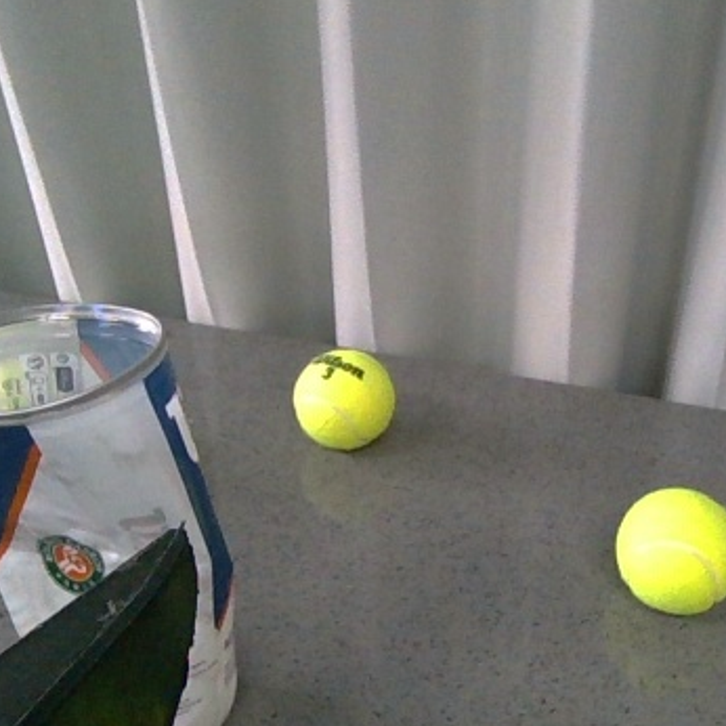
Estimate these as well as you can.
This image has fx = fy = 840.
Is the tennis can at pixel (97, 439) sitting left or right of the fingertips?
Left, I think.
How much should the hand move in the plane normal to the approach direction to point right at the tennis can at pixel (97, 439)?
Move the gripper 12.5 centimeters to the left and 8.2 centimeters down.
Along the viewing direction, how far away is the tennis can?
Approximately 26.6 centimeters.
